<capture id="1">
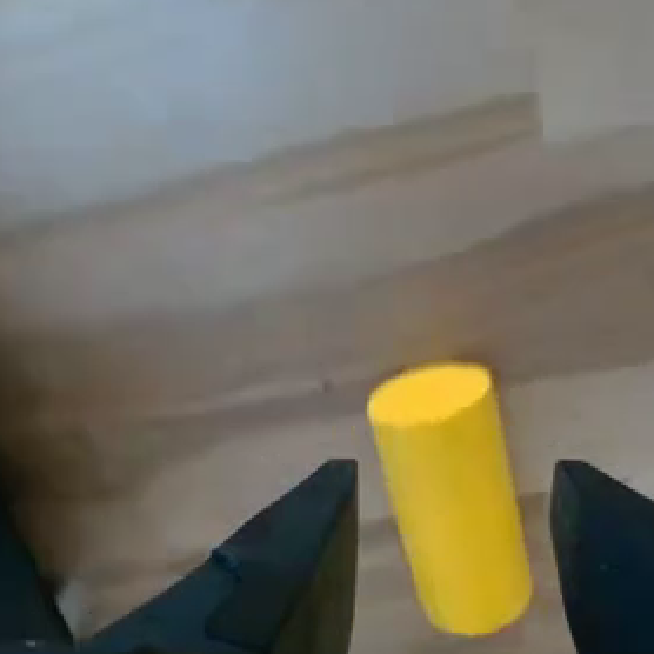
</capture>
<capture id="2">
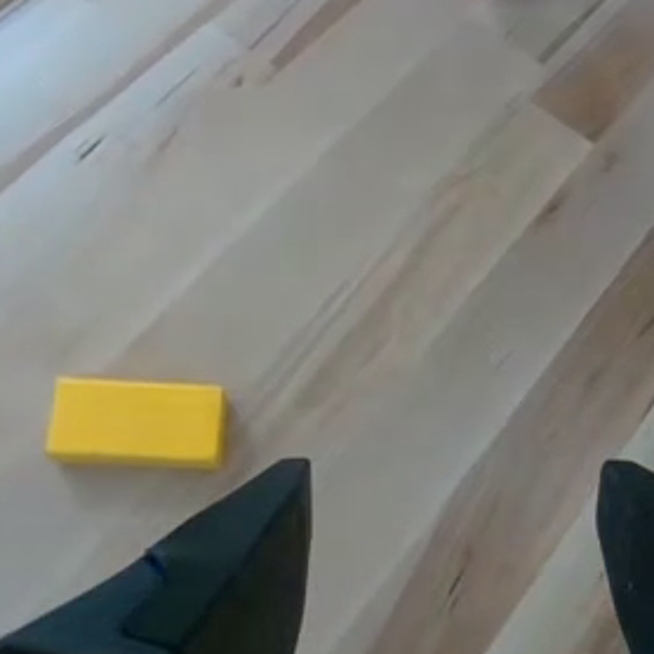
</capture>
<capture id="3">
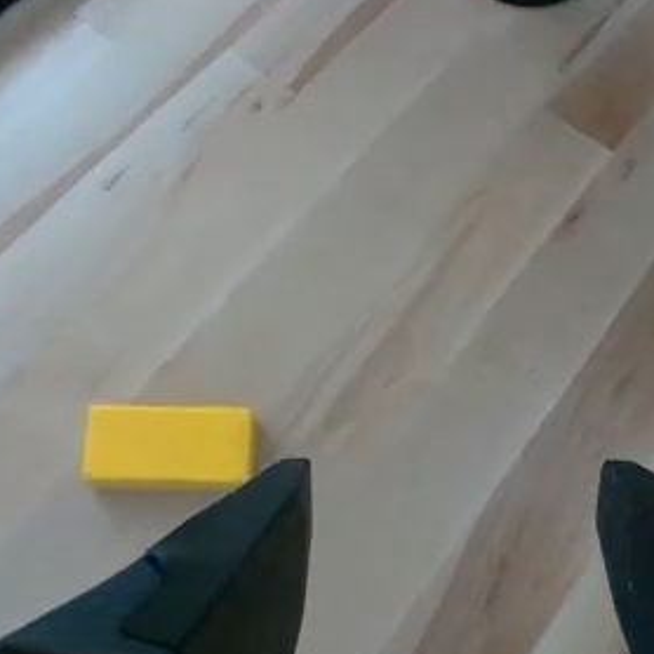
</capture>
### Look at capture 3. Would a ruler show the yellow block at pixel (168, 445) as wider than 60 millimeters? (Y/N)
N

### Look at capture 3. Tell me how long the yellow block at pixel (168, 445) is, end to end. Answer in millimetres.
65 millimeters

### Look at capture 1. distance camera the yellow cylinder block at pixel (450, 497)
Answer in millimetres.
178 millimeters

